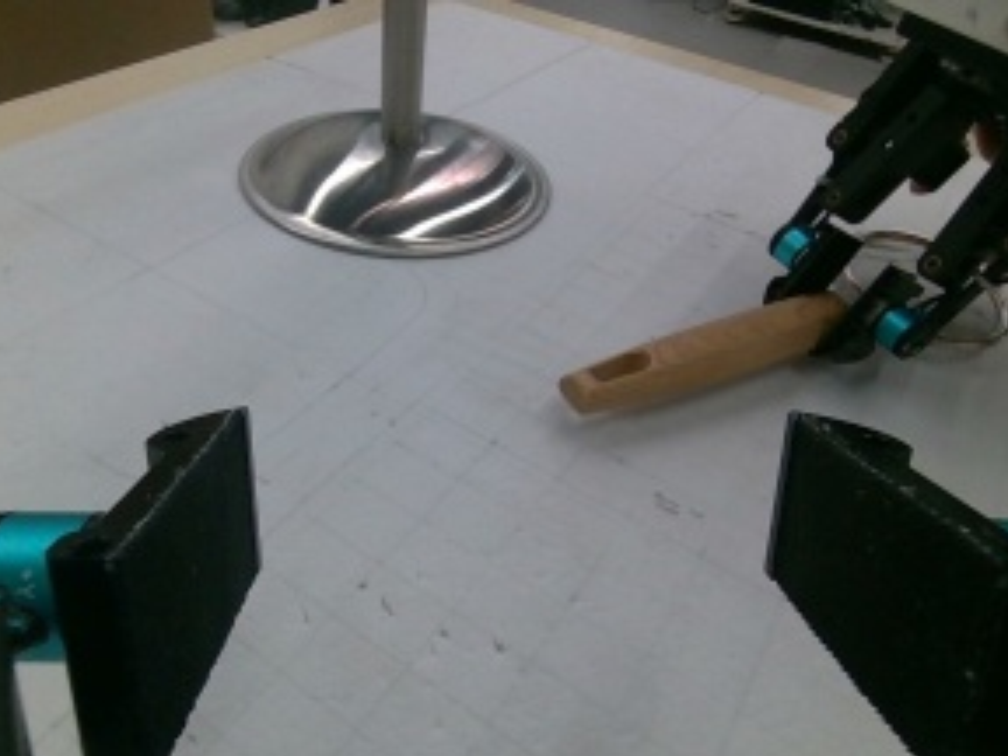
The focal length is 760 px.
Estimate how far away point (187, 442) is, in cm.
9.4
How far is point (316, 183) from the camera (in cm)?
34.9
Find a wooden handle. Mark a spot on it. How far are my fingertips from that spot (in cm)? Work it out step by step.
Where the fingertips would meet: at (505, 470), depth ≈ 11.4 cm
Wooden handle: at (736, 344), depth ≈ 26.5 cm
Ahead = object depth − fingertip depth = 26.5 − 11.4 = 15.1 cm
Right of the fingertips ≈ 9.3 cm
Down from the fingertips ≈ -3.4 cm
Straight-line distance = √(ahead² + right² + down²) = √(15.1² + 9.3² + (-3.4)²) = 18.1 cm
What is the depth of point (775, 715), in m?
0.186
